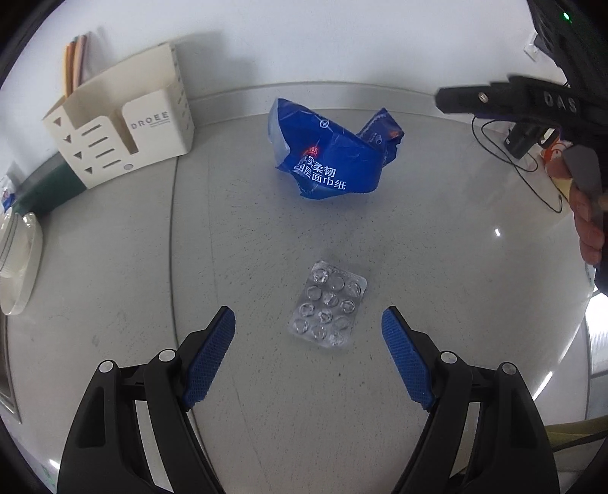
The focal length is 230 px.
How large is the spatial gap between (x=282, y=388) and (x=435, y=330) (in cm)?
16.5

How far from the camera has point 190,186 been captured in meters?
0.261

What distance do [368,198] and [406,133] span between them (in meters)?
0.191

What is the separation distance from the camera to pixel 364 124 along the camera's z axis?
345 millimetres

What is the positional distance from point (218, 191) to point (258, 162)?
2.61 inches

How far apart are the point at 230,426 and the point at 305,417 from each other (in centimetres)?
6.9

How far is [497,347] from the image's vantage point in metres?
0.204

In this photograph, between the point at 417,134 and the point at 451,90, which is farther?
the point at 417,134

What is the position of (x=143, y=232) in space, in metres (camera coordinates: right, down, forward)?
(-0.197, -0.023, 0.229)

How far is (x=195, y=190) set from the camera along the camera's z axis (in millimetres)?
259

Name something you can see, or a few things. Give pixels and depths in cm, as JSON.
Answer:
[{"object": "grey table", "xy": [437, 274], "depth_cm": 23.9}, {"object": "empty pill pack", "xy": [328, 304], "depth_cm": 21.5}]

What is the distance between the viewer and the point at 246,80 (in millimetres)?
280

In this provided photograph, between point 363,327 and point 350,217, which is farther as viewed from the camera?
point 350,217

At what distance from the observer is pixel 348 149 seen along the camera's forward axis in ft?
0.592

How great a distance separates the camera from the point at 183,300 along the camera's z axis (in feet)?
0.668

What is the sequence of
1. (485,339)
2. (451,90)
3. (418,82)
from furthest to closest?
(418,82) → (485,339) → (451,90)

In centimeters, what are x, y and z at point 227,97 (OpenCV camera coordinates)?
(-12.5, -23.8, 28.8)

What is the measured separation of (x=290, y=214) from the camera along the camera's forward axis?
254mm
